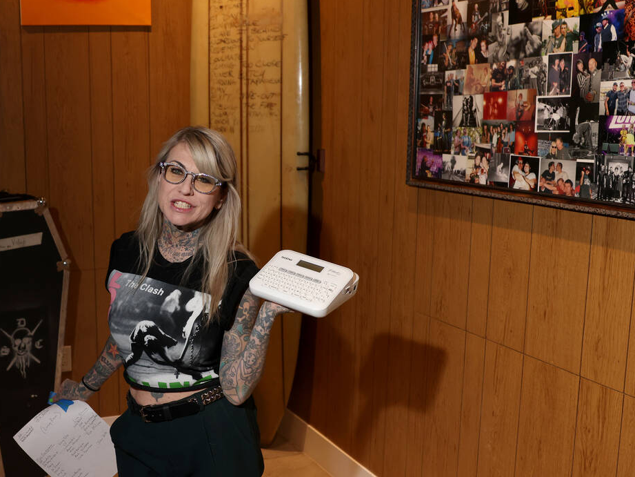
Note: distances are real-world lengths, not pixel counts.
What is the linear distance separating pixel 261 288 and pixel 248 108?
164 cm

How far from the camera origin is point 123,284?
5.43 feet

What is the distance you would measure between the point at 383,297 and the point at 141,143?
1338mm

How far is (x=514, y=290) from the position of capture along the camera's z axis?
2.06m

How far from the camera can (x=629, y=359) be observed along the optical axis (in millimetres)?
1754

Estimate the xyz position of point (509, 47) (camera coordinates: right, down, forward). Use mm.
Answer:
(530, -526, 1982)

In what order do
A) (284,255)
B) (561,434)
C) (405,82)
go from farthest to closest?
(405,82)
(561,434)
(284,255)

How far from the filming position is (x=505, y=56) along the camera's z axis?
200 cm

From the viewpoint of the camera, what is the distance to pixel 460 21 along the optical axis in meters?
2.14

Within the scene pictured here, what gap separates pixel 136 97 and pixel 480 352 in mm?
1886

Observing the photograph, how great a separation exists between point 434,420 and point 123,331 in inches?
47.1

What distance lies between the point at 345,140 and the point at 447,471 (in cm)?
125

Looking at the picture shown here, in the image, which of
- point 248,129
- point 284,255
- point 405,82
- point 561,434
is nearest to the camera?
point 284,255

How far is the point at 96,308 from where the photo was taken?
3.25 meters

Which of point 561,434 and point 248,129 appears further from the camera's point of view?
point 248,129

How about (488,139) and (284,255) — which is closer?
(284,255)

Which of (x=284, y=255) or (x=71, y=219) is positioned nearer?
(x=284, y=255)

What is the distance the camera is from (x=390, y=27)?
248cm

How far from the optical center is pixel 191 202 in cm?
161

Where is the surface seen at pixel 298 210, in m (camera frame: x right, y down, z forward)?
(-0.08, -0.11, 2.93)

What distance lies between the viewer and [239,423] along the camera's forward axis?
159cm

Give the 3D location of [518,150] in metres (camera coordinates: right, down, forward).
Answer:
(0.55, -0.24, 1.98)

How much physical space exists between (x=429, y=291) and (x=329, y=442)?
37.5 inches
